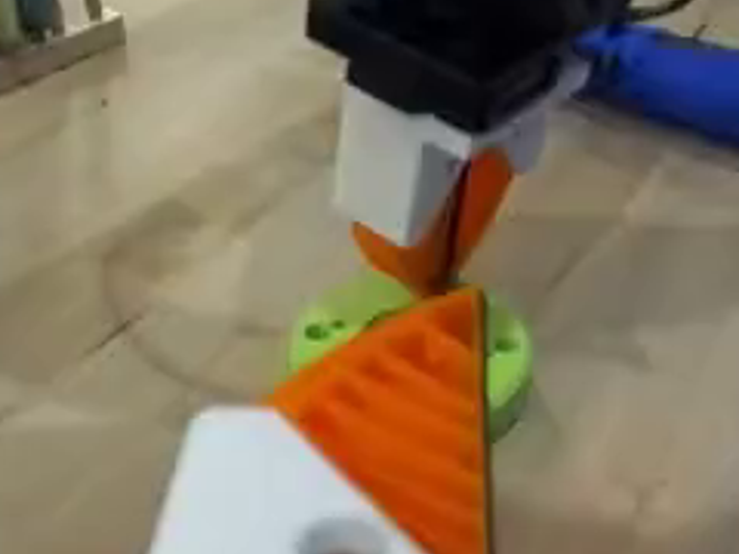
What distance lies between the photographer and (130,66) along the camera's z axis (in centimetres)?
63.6

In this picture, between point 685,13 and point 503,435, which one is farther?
point 685,13

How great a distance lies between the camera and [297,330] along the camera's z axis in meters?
0.416

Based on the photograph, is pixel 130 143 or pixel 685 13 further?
pixel 685 13

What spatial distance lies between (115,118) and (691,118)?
0.293 m

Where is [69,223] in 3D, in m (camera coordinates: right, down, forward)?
(-0.131, -0.024, 0.512)

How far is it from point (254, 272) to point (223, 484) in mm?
346

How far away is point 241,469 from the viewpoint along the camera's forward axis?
139 millimetres

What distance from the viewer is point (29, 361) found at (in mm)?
437

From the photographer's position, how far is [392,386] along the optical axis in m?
0.159

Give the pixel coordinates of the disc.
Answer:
[327,333]

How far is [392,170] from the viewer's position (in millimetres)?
357

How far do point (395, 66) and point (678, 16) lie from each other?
0.429 m

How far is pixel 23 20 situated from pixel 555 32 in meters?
0.366

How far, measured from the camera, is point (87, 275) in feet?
1.576

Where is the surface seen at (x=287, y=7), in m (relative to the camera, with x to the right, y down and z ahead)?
(-0.049, -0.167, 0.704)

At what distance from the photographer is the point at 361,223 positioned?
37.8 cm
